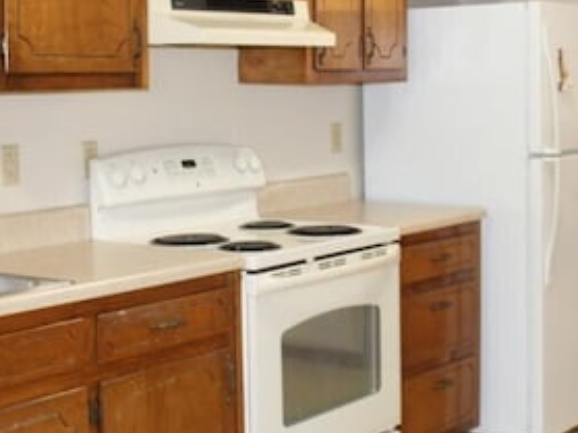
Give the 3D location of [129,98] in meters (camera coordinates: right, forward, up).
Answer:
(-0.49, 3.92, 0.37)

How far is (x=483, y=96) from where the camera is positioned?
4.46 m

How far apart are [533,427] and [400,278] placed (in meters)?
0.83

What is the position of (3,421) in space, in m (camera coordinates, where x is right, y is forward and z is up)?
(-0.63, 2.82, -0.45)

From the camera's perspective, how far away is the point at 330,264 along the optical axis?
3.69m

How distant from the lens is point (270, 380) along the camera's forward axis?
3.49 meters

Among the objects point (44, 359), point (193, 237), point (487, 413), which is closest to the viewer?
point (44, 359)

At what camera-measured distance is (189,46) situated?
3.77m

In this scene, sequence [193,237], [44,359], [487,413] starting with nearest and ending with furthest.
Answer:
[44,359], [193,237], [487,413]

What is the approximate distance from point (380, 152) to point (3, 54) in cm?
200

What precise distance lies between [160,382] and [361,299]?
0.85 m

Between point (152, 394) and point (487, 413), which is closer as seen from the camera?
point (152, 394)

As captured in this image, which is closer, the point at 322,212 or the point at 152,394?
the point at 152,394

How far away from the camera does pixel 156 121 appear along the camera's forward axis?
13.2 feet

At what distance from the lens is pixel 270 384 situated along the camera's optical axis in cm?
350

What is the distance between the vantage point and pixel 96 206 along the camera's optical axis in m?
3.75

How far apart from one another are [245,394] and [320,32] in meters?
1.24

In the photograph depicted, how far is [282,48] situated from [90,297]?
1.46 metres

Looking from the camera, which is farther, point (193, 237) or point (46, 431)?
point (193, 237)

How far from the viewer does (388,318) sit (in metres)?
3.98

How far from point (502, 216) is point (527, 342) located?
0.46 m

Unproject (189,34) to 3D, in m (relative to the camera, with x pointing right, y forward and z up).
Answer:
(-0.28, 3.55, 0.51)

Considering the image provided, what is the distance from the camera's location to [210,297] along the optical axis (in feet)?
10.9
